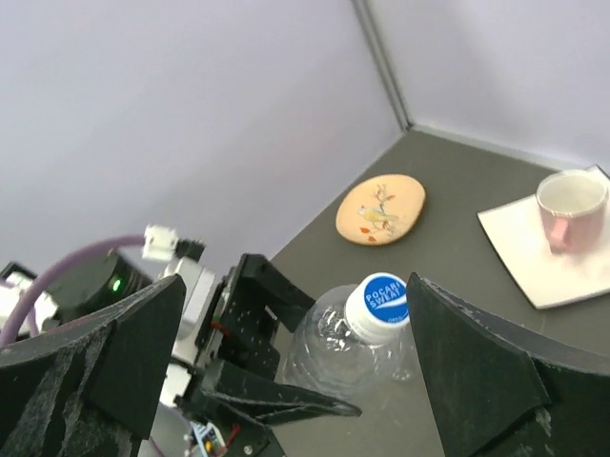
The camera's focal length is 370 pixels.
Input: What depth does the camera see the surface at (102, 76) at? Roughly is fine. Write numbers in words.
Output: Sixty-three centimetres
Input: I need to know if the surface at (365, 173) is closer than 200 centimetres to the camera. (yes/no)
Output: Yes
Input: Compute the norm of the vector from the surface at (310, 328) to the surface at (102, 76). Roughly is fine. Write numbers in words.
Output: Sixty-one centimetres
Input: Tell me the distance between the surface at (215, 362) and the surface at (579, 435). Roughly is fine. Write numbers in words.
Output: Twenty-two centimetres
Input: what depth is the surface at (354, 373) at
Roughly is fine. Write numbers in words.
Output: Twenty-three centimetres
